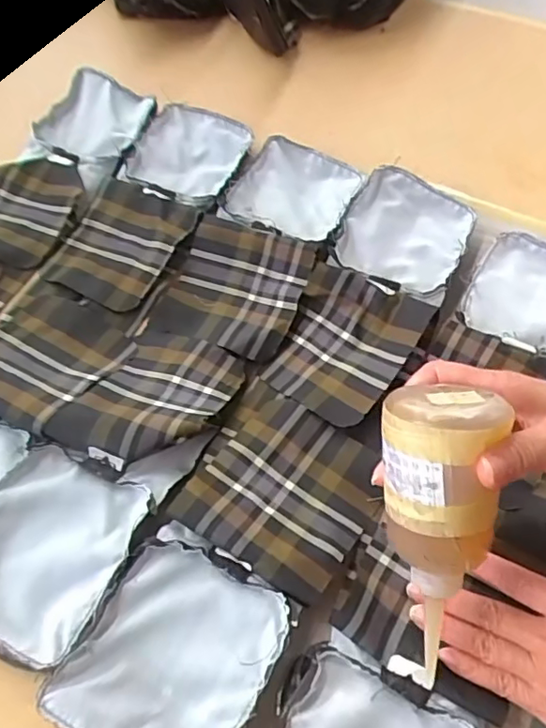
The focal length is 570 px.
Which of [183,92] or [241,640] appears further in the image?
[183,92]

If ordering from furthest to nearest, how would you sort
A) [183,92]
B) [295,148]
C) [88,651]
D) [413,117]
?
[183,92]
[413,117]
[295,148]
[88,651]

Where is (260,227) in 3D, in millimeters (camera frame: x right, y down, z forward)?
(-12, -128, 536)

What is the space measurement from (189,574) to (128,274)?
27.2 cm

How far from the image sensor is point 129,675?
1.173 feet

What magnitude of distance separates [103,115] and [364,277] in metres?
0.345

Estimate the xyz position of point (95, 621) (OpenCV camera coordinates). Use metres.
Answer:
(-0.113, 0.163, 0.362)

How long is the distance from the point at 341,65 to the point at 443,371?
0.513 metres

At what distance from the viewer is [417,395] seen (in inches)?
12.35

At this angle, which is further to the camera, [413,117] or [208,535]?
[413,117]

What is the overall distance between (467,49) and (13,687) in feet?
2.786

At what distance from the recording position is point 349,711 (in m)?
0.344

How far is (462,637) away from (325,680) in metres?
0.090

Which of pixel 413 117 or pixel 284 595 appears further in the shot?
pixel 413 117

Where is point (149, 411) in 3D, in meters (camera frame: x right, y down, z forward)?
(-0.092, 0.035, 0.427)

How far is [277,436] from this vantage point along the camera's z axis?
1.445 feet

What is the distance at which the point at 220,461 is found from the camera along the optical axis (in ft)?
1.397

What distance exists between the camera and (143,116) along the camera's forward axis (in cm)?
61.1

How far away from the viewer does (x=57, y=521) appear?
1.324 ft

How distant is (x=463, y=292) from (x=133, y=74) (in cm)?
52.6

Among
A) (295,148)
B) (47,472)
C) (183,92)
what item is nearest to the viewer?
(47,472)

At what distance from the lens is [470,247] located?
1.803 ft

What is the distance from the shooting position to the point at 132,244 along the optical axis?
536mm
